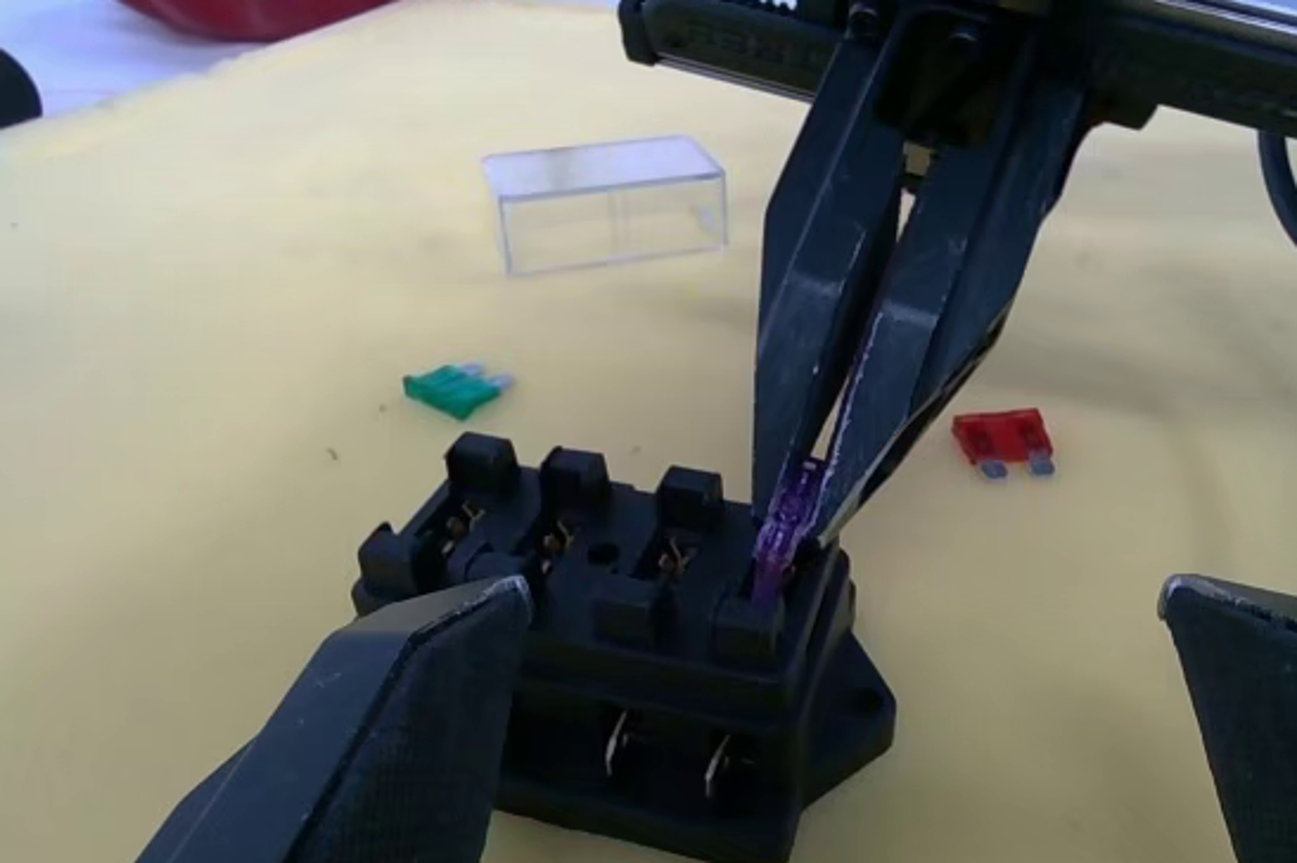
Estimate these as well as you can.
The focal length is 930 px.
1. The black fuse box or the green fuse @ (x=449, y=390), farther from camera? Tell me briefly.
Probably the green fuse.
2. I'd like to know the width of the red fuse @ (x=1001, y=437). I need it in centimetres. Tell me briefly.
roughly 2 cm
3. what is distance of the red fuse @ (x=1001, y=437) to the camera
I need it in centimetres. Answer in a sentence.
The red fuse @ (x=1001, y=437) sits about 21 cm away.
